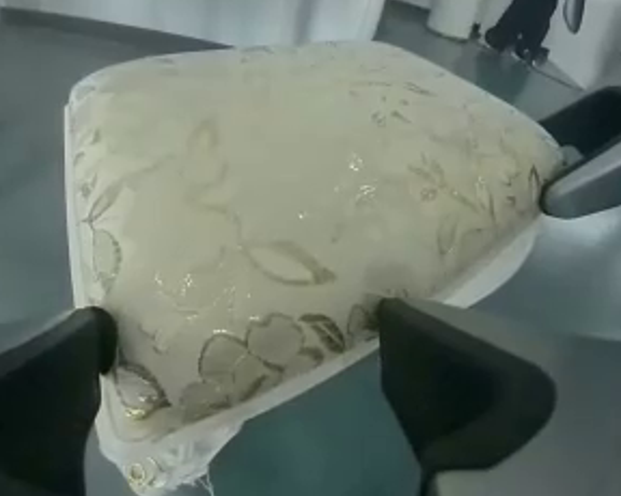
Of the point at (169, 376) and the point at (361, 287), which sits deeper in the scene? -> point at (361, 287)
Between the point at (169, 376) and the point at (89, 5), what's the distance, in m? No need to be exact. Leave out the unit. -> 1.50
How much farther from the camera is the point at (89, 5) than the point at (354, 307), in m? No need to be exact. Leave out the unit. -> 0.75
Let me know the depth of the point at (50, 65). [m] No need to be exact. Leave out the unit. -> 0.78
